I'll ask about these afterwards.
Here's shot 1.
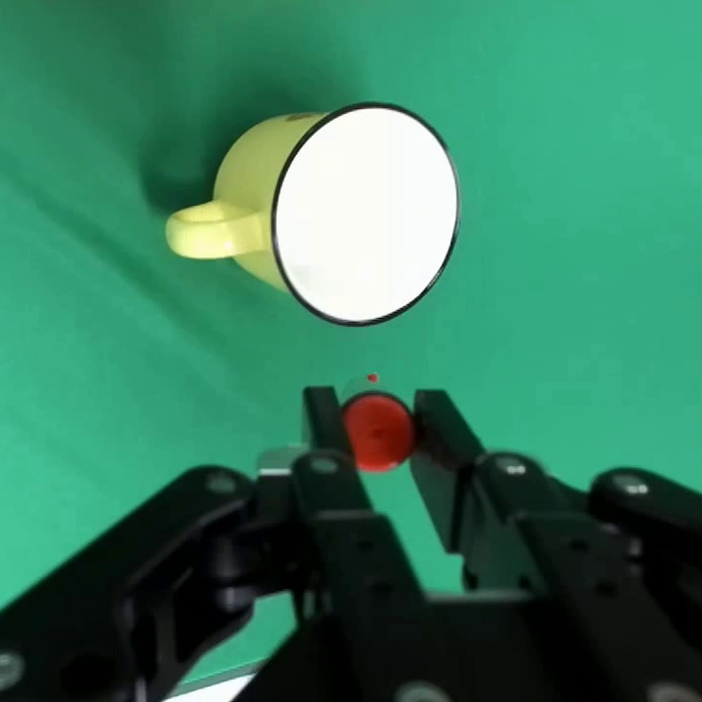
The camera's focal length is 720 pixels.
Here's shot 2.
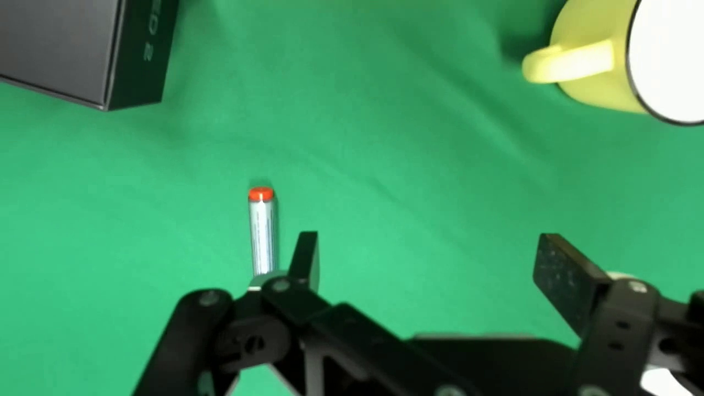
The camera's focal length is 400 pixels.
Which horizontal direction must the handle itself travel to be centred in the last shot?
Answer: left
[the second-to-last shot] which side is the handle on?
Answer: left
